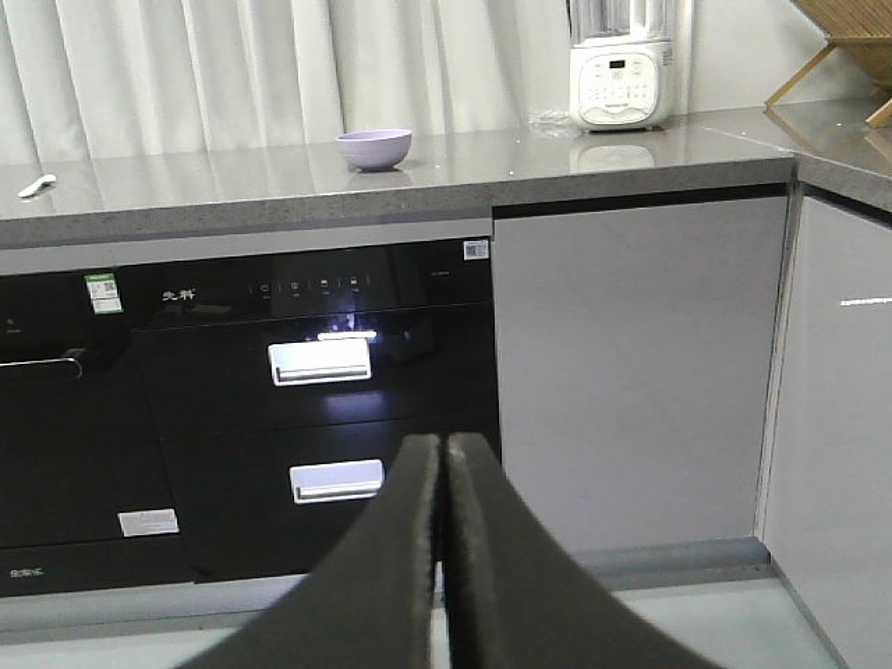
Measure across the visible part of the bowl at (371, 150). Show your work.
Real size ~ 11.2 cm
Opposite edges: (340, 150), (407, 150)
Apparent size = 407 - 340 = 67 px
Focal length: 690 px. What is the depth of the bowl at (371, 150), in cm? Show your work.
Depth = focal length * real size / apparent size = 690 * 11.2 / 67 = 115.3 cm
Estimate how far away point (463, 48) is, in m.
1.586
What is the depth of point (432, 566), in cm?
8.1
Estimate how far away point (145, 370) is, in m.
1.146
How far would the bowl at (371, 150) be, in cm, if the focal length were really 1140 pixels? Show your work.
Depth = focal length * real size / apparent size = 1140 * 11.2 / 67 = 190.6 cm
